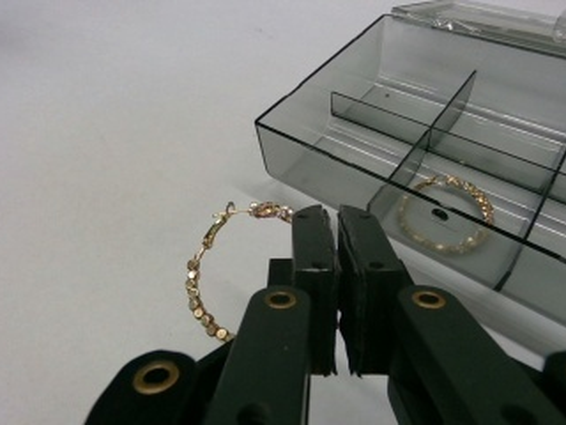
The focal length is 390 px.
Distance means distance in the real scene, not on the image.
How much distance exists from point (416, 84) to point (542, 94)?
0.070m

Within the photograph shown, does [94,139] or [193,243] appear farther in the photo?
[94,139]

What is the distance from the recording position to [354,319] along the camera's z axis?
0.078 meters

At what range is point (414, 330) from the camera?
0.201 ft

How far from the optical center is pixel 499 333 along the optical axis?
0.147 metres

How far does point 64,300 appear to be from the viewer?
180 mm

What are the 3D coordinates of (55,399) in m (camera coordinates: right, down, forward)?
(-0.088, 0.072, 0.151)

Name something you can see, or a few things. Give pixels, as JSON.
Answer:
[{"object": "clear grey box", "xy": [490, 149]}, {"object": "gold hoop earring", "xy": [209, 266]}]

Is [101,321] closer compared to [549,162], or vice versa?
[101,321]

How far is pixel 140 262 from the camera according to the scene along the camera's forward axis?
188 millimetres

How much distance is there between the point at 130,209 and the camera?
0.211 m

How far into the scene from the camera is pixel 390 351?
0.076m

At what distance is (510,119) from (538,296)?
0.122 meters

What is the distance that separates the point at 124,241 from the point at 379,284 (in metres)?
0.157

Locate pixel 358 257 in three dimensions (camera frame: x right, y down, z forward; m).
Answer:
(0.016, 0.009, 0.080)

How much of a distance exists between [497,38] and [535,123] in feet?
0.171

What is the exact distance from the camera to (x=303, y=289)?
7.8 cm

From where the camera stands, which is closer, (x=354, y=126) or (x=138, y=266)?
(x=138, y=266)
